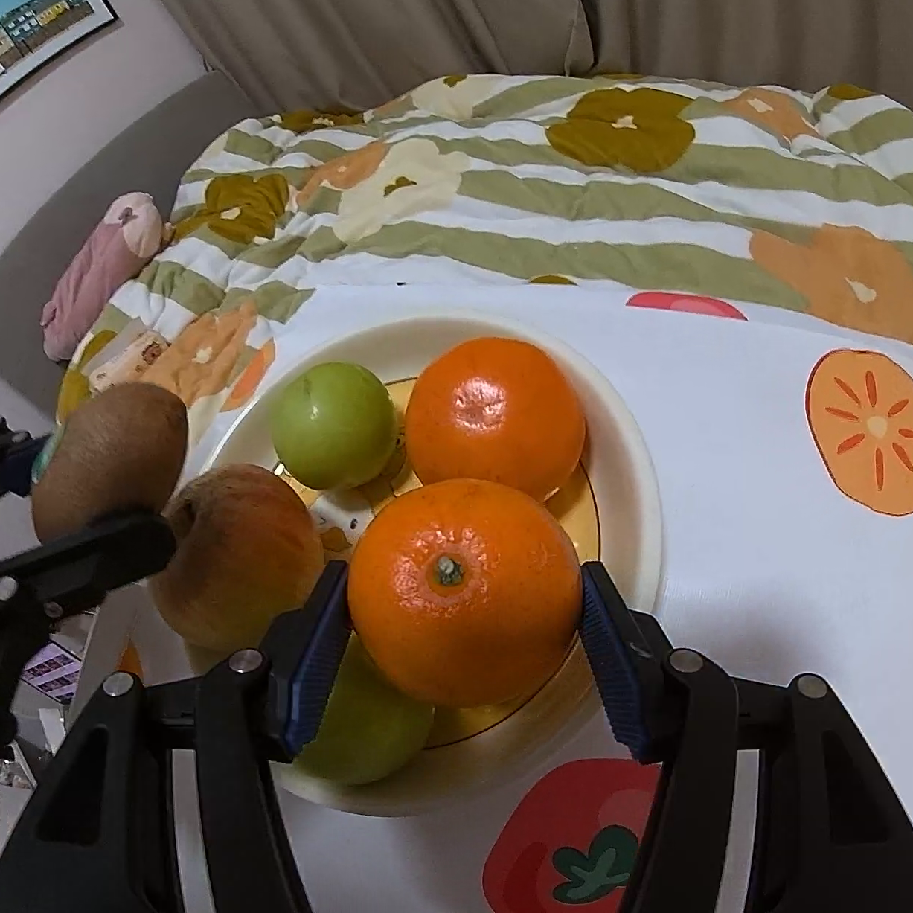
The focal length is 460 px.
From the green fruit near (x=333, y=424) to the orange near (x=466, y=598) it is 9.6 centimetres.
The real width of the orange near (x=466, y=598) is roughly 5.5 centimetres.
The nearer to the camera, of the orange near (x=466, y=598) and the flowered striped quilt near (x=482, y=152), is the orange.
